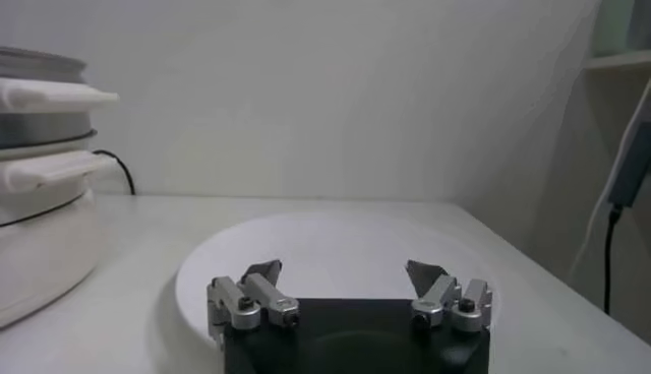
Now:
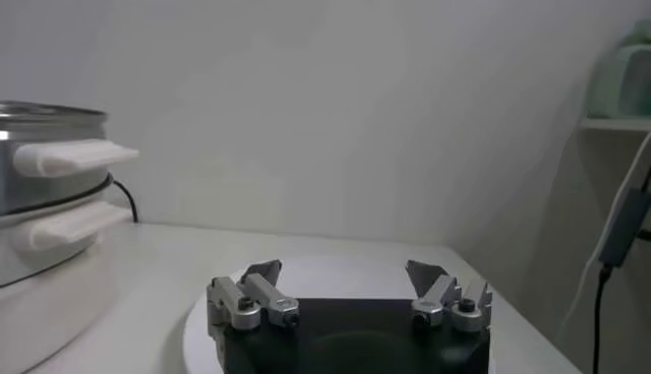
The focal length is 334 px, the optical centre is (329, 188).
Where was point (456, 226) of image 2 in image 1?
[459, 181]
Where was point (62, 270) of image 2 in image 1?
[48, 220]
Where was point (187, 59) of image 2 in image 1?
[171, 20]
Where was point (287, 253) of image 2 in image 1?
[286, 214]
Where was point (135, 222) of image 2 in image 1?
[132, 194]
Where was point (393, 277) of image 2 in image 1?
[395, 228]
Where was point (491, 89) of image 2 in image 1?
[490, 34]
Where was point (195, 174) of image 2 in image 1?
[189, 141]
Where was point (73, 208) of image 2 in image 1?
[52, 154]
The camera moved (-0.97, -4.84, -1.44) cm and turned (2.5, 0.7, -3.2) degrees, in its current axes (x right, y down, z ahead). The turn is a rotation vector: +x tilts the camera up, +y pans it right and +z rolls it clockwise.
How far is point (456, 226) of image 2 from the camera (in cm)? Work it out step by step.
In image 1: (459, 181)
Lens distortion: small
With the camera's turn undone = (459, 181) rotated by (-2.5, -0.7, 3.2) degrees = (454, 203)
Shift in y = 203 - 226 = -23 px
Pixels from centre = 203 - 188 = 15 px
Depth = (focal length · move down - pixels from centre · move ahead) / shift = (334 · (-4.84) - 15 · (-1.44)) / (-23) = (-1616.56 - (-21.6)) / (-23) = -1594.96 / (-23) = 69.3 cm
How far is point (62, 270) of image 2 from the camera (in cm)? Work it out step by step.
In image 1: (48, 220)
Lens distortion: small
With the camera's turn undone = (48, 220) rotated by (-2.5, -0.7, 3.2) degrees = (38, 219)
Shift in y = 219 - 270 = -51 px
Pixels from centre = 219 - 188 = 31 px
Depth = (focal length · move down - pixels from centre · move ahead) / shift = (334 · (-4.84) - 31 · (-1.44)) / (-51) = (-1616.56 - (-44.64)) / (-51) = -1571.92 / (-51) = 30.8 cm
